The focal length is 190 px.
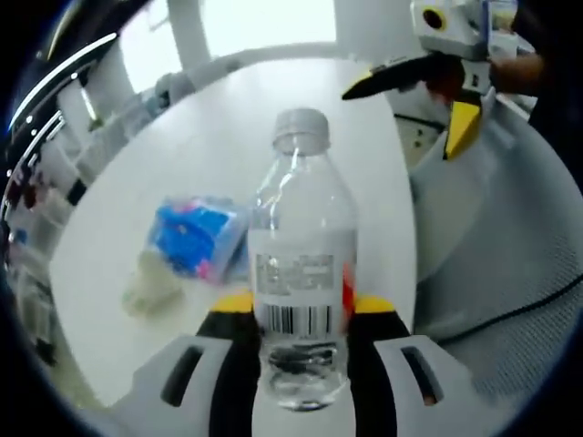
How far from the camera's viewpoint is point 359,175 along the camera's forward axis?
325 millimetres

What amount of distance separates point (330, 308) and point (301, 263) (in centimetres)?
2.3

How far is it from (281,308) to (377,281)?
176 mm

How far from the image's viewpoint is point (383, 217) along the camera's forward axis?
26.7 cm

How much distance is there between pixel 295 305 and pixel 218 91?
114.7 centimetres

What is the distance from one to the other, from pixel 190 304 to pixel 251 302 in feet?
0.588

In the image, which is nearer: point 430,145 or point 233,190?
point 233,190

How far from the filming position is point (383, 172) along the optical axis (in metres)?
0.326

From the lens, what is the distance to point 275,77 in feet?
2.844

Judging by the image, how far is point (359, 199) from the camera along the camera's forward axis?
291 millimetres

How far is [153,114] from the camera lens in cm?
172.0

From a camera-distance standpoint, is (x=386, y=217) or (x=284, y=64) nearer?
(x=386, y=217)

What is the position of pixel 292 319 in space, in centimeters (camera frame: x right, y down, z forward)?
(-0.3, 4.3, 7.2)

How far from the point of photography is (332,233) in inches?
3.08

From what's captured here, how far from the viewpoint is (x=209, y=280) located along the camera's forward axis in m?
0.207

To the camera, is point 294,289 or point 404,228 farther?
point 404,228

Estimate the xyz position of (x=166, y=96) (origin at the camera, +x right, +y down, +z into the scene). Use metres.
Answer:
(-1.695, -1.490, 1.676)

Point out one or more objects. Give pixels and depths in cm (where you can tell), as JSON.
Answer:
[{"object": "packet", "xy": [189, 238], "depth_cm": 22.8}, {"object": "cup", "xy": [150, 284], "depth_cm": 16.8}, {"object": "grey mesh chair", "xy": [492, 264]}, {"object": "clear plastic water bottle", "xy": [301, 273]}]
